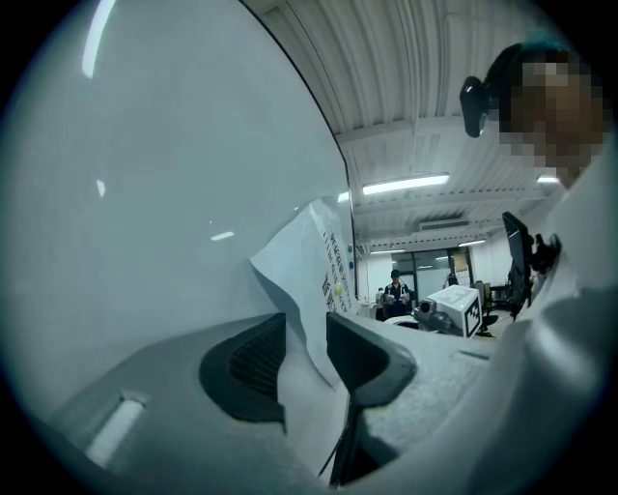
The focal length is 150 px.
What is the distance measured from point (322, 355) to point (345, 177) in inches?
18.31

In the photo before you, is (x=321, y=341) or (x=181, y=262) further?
(x=321, y=341)

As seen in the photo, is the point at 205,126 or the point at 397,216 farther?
the point at 397,216

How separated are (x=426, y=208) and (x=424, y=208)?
0.041 meters

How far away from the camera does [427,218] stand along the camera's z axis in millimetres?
2834

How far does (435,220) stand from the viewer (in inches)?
112.50

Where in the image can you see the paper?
(315, 261)

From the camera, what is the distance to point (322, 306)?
162 millimetres

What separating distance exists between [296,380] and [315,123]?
0.385 meters

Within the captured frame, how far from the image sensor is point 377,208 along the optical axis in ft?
8.626

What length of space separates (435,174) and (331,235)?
1.989 m

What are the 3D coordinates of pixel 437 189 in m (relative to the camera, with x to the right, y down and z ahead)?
(2.231, -0.998, 1.950)

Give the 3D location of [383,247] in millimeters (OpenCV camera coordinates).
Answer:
(2090, 50, 3840)

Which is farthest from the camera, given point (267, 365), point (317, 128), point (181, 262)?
point (317, 128)

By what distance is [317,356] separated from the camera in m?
0.136

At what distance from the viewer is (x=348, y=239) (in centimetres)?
34.7

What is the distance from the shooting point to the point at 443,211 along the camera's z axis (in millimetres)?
2486

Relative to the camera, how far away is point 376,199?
251.1cm
